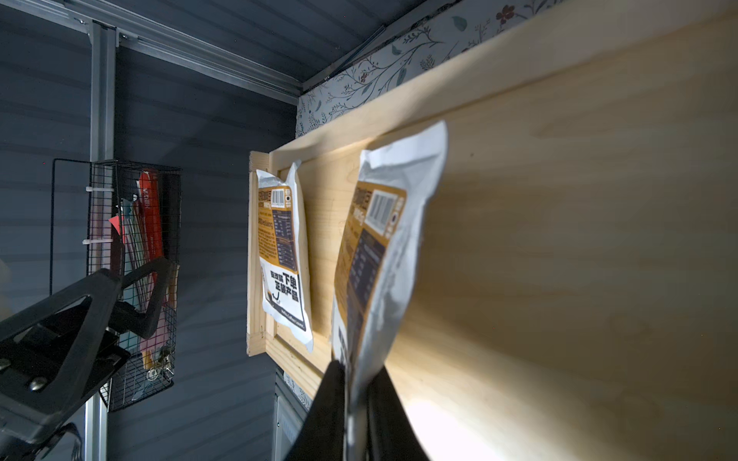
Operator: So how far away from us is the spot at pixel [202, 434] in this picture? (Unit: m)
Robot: The spot at pixel [202, 434] sits 0.629 m from the camera.
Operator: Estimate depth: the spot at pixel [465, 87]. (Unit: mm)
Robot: From the lens, the spot at pixel [465, 87] is about 106 mm away.
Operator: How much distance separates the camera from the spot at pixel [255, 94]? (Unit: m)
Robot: Along the camera's viewing axis, the spot at pixel [255, 94] is 0.652 m out.
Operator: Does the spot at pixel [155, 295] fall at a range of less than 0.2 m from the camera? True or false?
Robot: False
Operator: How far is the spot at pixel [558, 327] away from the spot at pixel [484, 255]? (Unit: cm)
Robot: The real-world distance between the spot at pixel [558, 327] and the spot at pixel [484, 255] is approximately 3.0 cm.
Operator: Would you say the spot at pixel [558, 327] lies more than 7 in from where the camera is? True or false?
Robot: False
